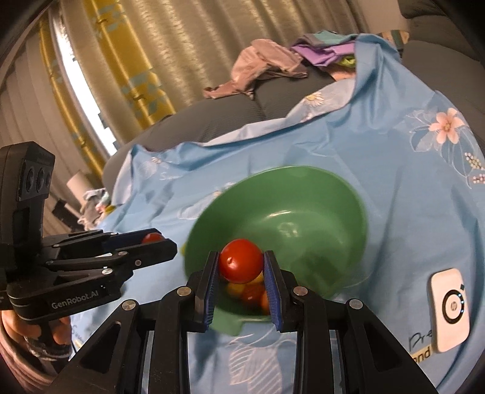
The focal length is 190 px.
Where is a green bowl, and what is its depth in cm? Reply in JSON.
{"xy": [303, 214], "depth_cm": 26.1}
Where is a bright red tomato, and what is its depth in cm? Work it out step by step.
Location: (239, 259)
Edge pixels: (223, 248), (258, 275)
Size in pixels = sqrt((258 - 223)**2 + (275 - 248)**2) = 44 px
Physical size ~ 2.7 cm
Distance from the camera = focal length * physical size / size in pixels = 190 * 2.7 / 44 = 11.7 cm
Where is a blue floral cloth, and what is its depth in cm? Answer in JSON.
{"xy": [378, 129], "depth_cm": 37.9}
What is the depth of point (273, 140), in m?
0.52
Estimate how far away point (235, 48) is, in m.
0.74
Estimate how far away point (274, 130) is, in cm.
51.6
